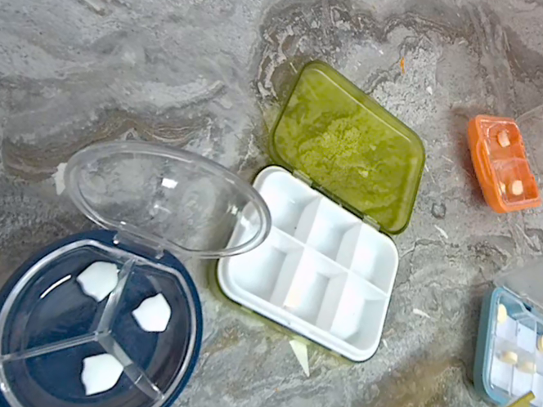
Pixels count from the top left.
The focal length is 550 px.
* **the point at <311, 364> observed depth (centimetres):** 29.1
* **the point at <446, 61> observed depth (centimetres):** 39.4
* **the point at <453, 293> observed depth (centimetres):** 34.5
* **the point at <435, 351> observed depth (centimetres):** 32.8
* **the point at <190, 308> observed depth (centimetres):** 25.5
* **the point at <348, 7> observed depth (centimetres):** 35.9
